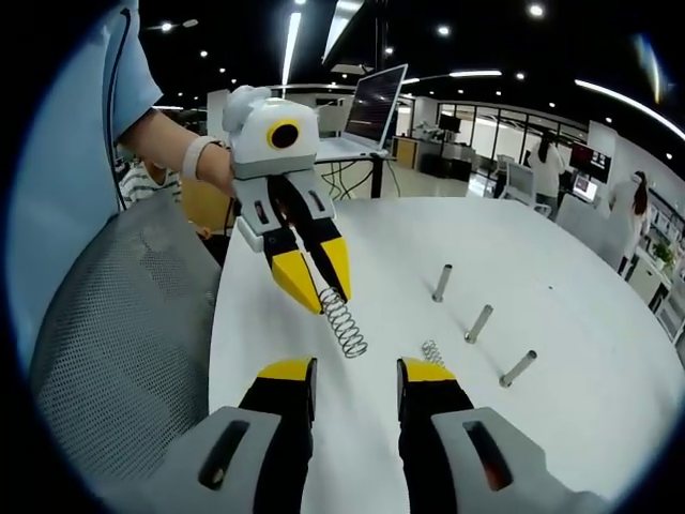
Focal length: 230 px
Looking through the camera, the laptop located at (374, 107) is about 51.7 centimeters away.
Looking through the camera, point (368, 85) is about 55.0 centimeters away.
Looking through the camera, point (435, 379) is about 8.3 centimeters away.
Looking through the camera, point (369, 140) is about 54.0 centimeters away.
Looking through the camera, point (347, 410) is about 17.9 centimeters away.
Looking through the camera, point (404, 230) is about 48.7 centimeters away.
